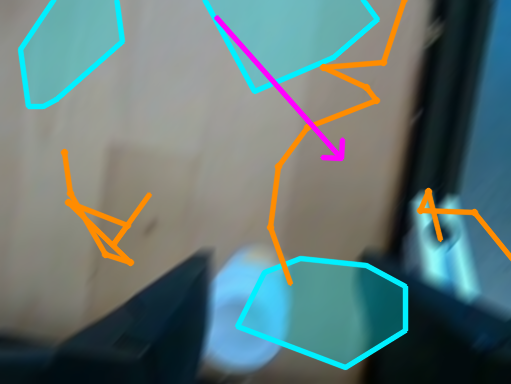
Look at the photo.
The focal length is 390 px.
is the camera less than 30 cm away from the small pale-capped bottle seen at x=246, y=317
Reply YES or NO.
YES

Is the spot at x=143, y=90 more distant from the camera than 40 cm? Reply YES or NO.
NO

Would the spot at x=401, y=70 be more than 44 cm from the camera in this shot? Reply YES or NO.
NO

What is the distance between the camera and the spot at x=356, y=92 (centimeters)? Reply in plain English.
18.7 cm or so.

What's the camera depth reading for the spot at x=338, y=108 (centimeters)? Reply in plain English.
Depth: 18.8 cm.

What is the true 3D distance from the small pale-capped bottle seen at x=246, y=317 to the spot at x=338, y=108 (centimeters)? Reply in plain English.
About 11.0 cm apart.

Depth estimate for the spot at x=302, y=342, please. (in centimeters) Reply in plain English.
Approximately 19.0 cm.

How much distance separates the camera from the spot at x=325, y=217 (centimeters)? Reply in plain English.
It's about 18.9 cm away.

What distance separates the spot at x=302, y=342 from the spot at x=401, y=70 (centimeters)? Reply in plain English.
Around 13.9 cm.

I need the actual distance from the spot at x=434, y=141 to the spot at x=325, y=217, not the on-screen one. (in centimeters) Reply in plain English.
It's about 6.2 cm.

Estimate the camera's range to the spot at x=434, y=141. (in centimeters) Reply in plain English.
That's 18.3 cm.

